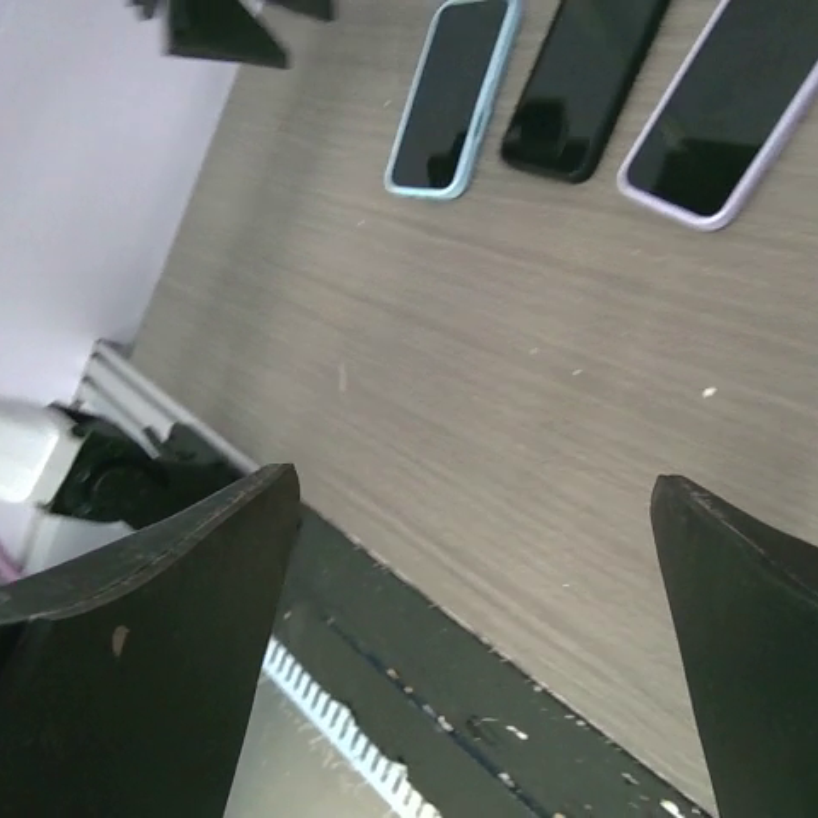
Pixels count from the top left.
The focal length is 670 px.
Input: How far to the left or right of where the gripper is pointing is the light-blue phone case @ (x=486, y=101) (cm)?
Output: Right 0.3 centimeters
Input: How far ahead of the fingertips is the light-blue phone case, measured along the gripper's pointing direction (cm)?
Output: 38.3 centimeters
